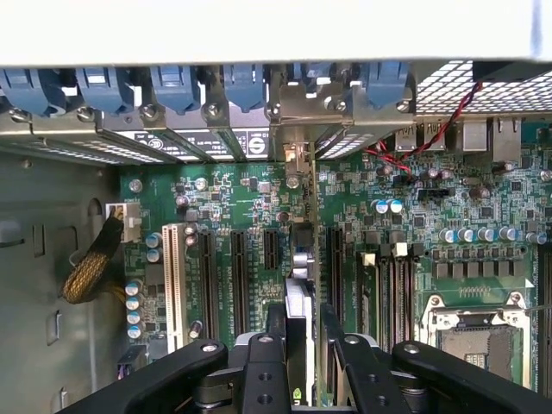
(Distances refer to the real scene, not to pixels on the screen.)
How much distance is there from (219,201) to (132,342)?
0.108 m

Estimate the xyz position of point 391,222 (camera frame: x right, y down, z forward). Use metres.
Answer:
(0.076, 0.007, 0.222)

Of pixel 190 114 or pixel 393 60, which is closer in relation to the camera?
pixel 393 60

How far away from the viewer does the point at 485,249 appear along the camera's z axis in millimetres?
224

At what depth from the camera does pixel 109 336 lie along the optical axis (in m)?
0.208

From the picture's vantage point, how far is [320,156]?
19.3 centimetres

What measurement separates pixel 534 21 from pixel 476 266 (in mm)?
188

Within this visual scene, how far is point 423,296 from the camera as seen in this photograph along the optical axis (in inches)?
8.84

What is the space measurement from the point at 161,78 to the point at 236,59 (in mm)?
35

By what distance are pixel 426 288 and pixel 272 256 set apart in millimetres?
105

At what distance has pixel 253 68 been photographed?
0.094 m

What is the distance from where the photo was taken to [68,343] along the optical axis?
0.170 meters

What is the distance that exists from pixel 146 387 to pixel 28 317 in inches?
3.85

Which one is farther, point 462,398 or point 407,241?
point 407,241

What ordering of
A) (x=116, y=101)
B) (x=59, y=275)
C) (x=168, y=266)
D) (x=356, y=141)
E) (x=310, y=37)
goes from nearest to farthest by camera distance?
(x=310, y=37) < (x=116, y=101) < (x=356, y=141) < (x=59, y=275) < (x=168, y=266)

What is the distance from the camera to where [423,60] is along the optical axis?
0.069 meters

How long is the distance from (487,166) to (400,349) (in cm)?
17.5

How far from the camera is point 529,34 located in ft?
0.223

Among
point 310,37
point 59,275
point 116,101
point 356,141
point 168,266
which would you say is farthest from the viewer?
point 168,266

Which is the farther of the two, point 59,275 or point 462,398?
point 59,275

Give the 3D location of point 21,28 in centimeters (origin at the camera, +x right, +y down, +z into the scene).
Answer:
(-4.8, -3.4, 6.3)

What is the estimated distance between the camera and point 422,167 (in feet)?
0.715

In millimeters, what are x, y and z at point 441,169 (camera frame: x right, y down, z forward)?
(106, -27, 216)
